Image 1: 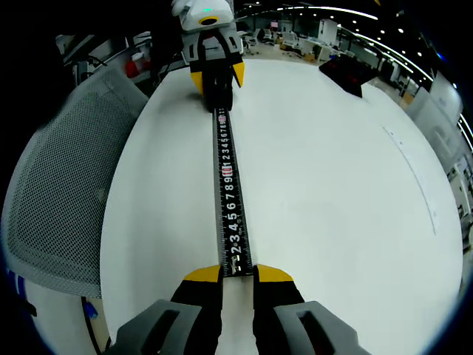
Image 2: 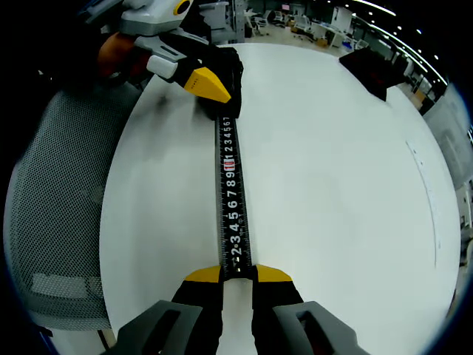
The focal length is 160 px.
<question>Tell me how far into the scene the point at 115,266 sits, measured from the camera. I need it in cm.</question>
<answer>12.0</answer>
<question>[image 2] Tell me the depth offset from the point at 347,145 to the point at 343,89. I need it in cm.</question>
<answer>4.8</answer>
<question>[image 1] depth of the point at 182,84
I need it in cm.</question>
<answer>34.1</answer>
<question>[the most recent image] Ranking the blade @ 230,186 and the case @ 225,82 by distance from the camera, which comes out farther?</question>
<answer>case</answer>
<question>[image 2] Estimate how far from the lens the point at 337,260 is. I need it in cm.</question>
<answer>12.0</answer>
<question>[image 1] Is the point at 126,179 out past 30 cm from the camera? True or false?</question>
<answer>False.</answer>
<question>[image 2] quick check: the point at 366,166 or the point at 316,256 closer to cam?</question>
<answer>point at 316,256</answer>
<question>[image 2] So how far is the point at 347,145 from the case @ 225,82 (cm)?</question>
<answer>17.4</answer>
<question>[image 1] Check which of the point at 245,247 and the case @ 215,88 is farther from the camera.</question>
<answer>case @ 215,88</answer>
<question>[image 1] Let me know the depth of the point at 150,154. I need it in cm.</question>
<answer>19.6</answer>
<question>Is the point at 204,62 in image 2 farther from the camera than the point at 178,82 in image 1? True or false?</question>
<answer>False.</answer>
